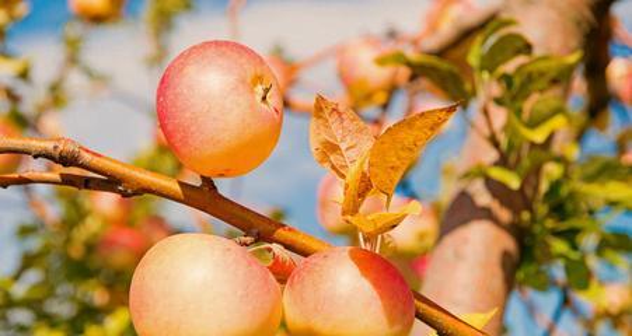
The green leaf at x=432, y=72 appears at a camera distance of 42.0 inches.
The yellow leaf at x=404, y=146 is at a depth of 24.6 inches.
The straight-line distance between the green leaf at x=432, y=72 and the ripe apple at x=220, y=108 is 18.2 inches.
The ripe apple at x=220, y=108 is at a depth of 24.7 inches.
